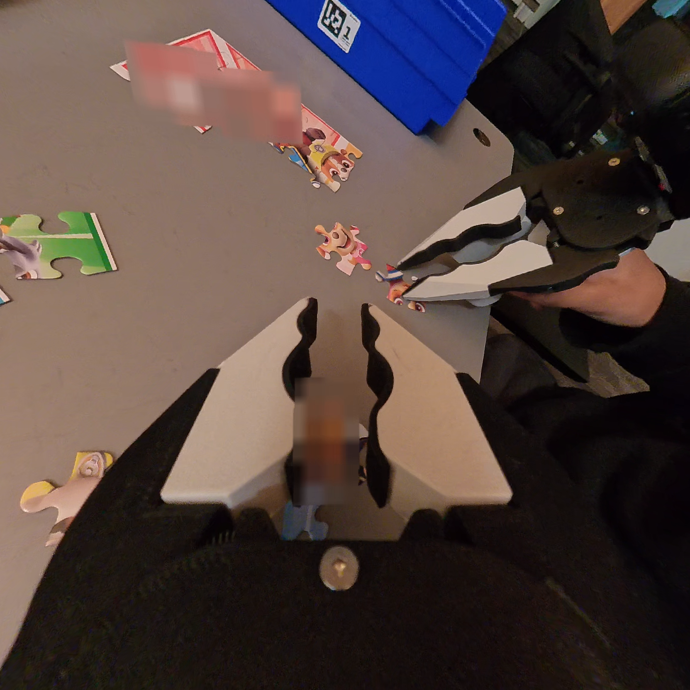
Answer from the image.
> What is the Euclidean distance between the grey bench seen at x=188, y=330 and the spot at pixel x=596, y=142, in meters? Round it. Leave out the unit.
4.60
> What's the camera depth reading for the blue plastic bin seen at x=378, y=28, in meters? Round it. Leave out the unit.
0.33
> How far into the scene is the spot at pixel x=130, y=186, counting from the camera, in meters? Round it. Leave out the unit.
0.20
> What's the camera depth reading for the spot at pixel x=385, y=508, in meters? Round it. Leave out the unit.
0.19
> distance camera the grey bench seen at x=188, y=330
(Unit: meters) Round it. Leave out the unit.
0.18
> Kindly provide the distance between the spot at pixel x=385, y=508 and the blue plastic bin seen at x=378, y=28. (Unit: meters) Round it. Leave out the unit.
0.43
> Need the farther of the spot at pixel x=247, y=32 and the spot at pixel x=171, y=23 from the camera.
spot at pixel x=247, y=32
